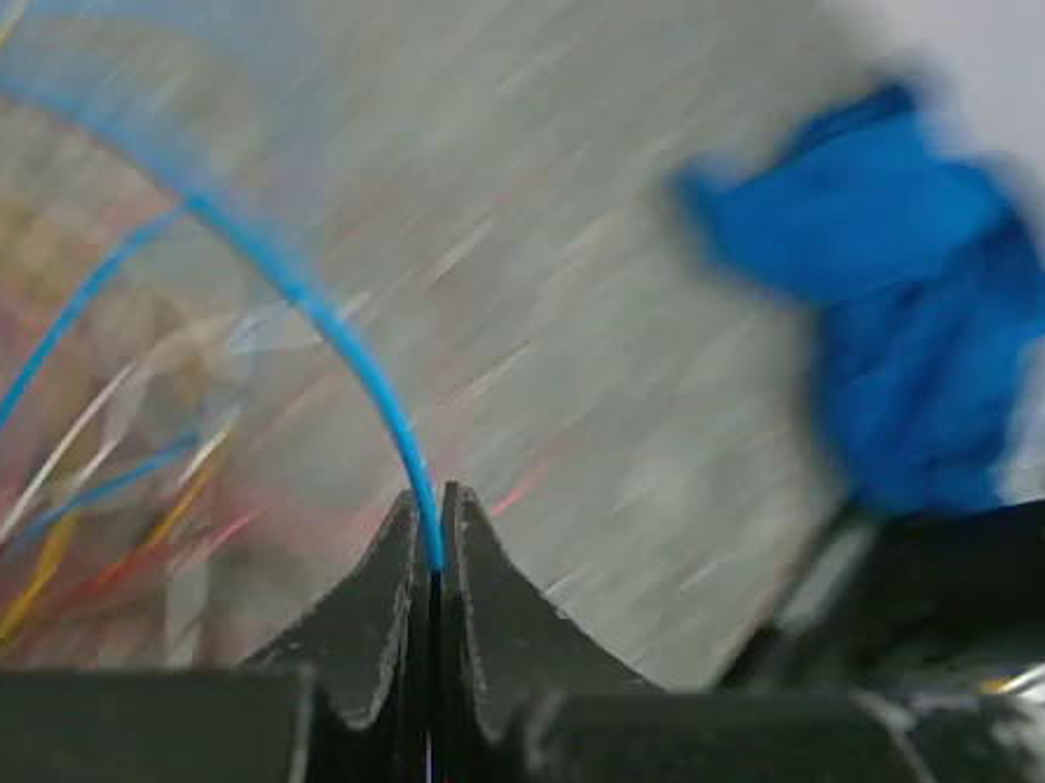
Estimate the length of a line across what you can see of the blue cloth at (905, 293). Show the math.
Real size ≈ 18.6 cm
Endpoints: (805, 125), (1001, 455)
Size in pixels = √((1001 - 805)² + (455 - 125)²) = 384 px
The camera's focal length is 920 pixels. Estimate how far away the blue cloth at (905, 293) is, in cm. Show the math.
Depth = focal length · real size / size in pixels = 920 · 18.6 / 384 = 44.6 cm
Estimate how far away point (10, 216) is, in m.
0.245
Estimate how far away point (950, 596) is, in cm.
36.7
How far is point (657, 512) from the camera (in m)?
0.339
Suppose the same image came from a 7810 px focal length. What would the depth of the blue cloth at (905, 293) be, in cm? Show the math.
Depth = focal length · real size / size in pixels = 7810 · 18.6 / 384 = 378.3 cm
